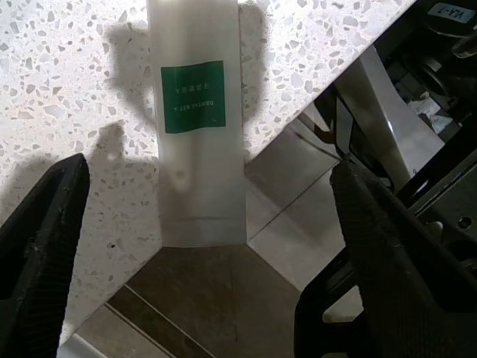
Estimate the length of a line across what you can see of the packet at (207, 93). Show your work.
True size ≈ 3.7 cm
Edges: (154, 97), (241, 92)
Size in pixels = √((241 - 154)² + (97 - 92)²) = 87 px
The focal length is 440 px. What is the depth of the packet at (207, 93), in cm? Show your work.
Distance = focal length · true size / size in pixels = 440 · 3.7 / 87 = 18.7 cm
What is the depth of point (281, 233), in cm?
113.3
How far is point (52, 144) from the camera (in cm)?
20.7
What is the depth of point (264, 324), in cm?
90.0
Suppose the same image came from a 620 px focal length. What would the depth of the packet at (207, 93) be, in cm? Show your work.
Distance = focal length · true size / size in pixels = 620 · 3.7 / 87 = 26.4 cm
